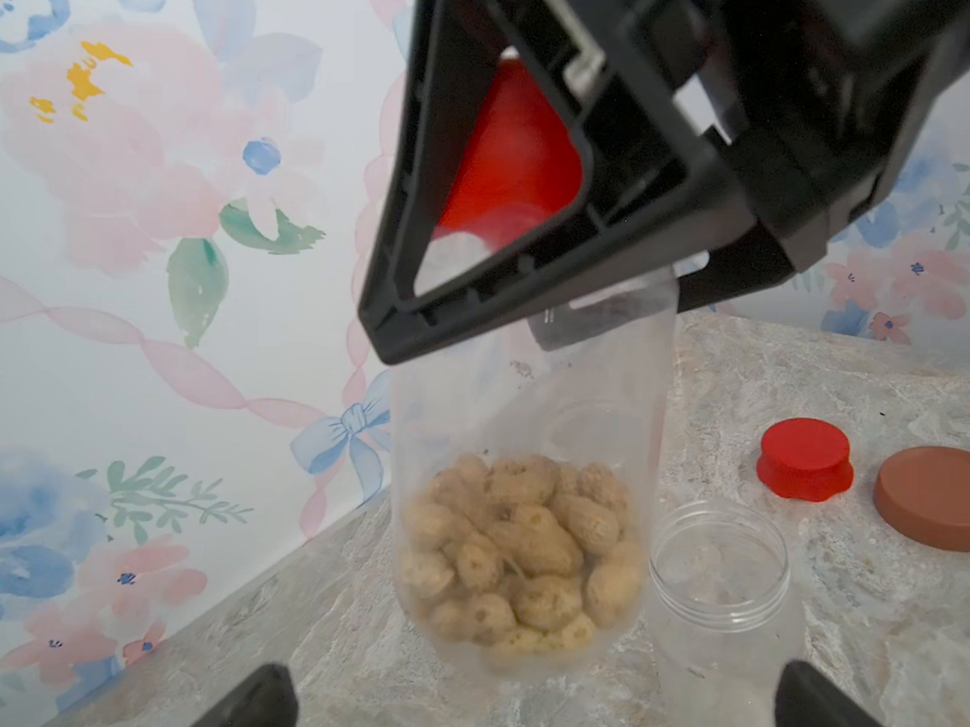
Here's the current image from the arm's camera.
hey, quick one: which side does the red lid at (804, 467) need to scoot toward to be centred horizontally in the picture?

left

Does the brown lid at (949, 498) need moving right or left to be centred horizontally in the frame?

left

